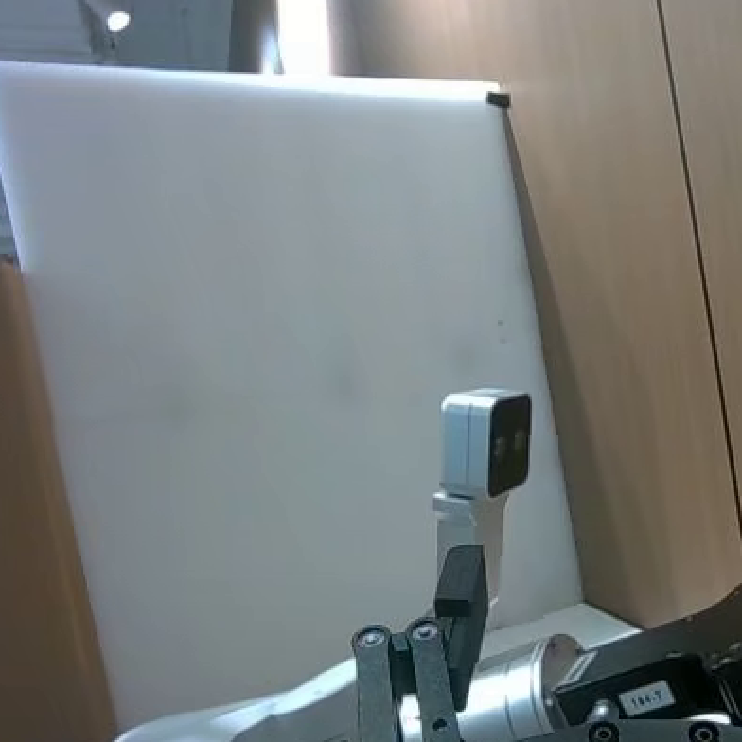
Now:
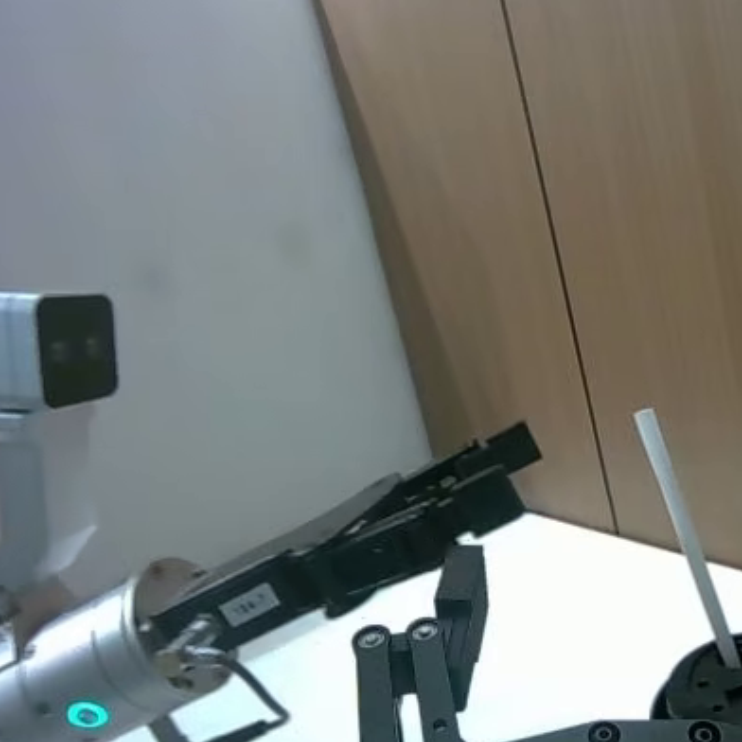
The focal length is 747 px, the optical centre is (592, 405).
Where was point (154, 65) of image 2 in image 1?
[366, 194]
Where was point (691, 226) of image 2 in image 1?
out of view
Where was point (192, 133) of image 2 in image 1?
[390, 253]
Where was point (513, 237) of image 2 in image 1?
[676, 366]
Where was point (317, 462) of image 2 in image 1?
hidden
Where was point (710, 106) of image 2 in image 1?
out of view
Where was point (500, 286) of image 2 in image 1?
[659, 412]
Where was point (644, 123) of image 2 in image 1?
out of view
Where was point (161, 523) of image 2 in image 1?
[321, 611]
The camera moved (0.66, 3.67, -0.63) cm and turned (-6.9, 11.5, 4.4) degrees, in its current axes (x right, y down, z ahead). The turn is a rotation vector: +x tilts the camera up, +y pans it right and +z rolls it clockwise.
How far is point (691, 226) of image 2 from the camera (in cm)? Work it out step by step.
In image 1: out of view, so can't triangulate
Depth ≈ 54.7 cm
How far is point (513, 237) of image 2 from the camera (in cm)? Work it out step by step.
In image 1: (676, 366)
Lens distortion: small
Without the rotation = (676, 366) rotated by (6.9, -11.5, -4.4) degrees = (519, 274)
Shift in y = 274 - 237 = 37 px
Pixels from centre = 274 - 405 = -131 px
Depth = (focal length * move down - pixels from centre * move ahead) / shift = (747 * 3.67 - (-131) * (-0.63)) / 37 = (2741.49 - 82.53) / 37 = 2658.96 / 37 = 71.9 cm
